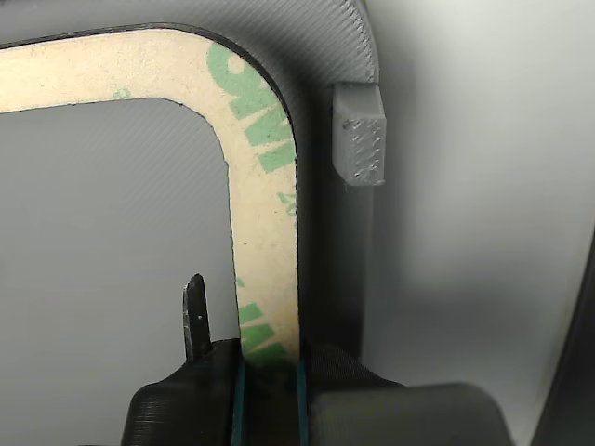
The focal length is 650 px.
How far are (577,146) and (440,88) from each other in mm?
47

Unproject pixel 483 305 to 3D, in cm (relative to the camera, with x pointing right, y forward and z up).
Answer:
(5.8, 20.5, -2.2)

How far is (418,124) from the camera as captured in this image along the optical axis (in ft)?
0.58

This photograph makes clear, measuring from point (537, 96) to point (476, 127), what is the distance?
0.02 meters

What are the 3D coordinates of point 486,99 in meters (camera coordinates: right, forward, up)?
(0.050, 0.172, 0.039)

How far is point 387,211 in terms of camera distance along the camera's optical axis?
0.19 meters

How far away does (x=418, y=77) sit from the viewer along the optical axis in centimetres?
17.0

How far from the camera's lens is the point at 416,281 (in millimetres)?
201

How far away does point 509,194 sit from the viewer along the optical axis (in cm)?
18.6

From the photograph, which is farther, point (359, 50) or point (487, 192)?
point (487, 192)

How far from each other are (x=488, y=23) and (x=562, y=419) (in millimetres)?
158

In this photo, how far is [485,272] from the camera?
0.20m

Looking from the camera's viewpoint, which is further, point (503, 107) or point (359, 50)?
point (503, 107)

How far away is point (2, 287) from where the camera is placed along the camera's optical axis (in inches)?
6.25

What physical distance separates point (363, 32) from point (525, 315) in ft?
0.42

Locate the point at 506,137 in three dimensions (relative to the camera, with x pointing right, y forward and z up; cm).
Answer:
(5.7, 17.7, 2.9)

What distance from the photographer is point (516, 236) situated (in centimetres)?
19.2

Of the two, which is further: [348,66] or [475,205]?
[475,205]

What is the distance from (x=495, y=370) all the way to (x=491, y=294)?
3.4cm

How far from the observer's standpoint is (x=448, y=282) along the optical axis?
0.660 feet
